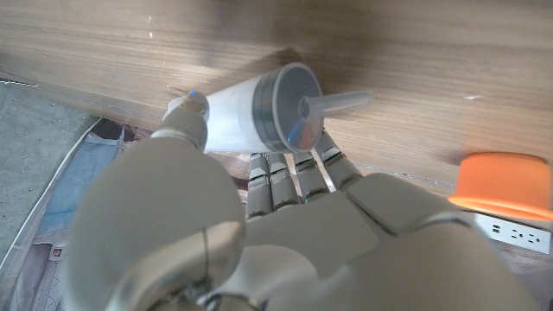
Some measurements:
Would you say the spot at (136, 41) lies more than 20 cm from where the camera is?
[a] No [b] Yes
[a]
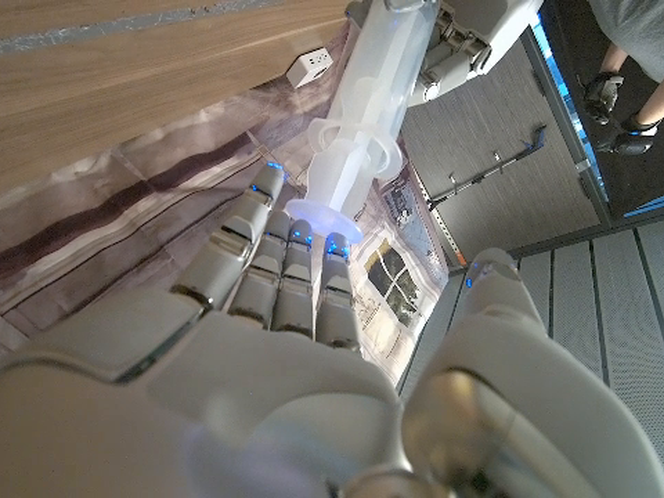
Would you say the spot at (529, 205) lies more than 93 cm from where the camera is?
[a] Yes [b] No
[a]
